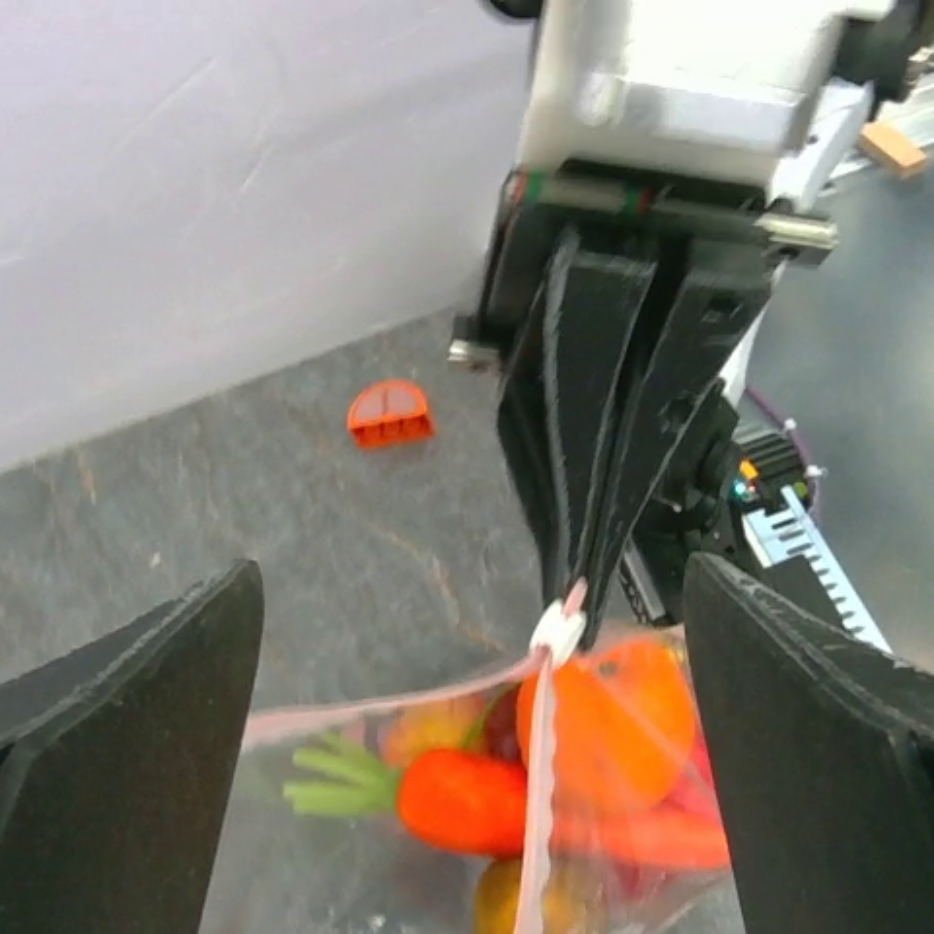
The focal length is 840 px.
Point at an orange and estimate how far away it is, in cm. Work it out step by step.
Pixel: (623, 699)
Opposite edges: (624, 643), (627, 812)
Apparent size = √((627 − 624)² + (812 − 643)²) = 169 px
True size ≈ 6.6 cm
Depth = focal length × true size / apparent size = 840 × 6.6 / 169 = 32.8 cm
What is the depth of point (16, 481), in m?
0.730
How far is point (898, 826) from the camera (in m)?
0.073
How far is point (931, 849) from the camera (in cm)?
6.7
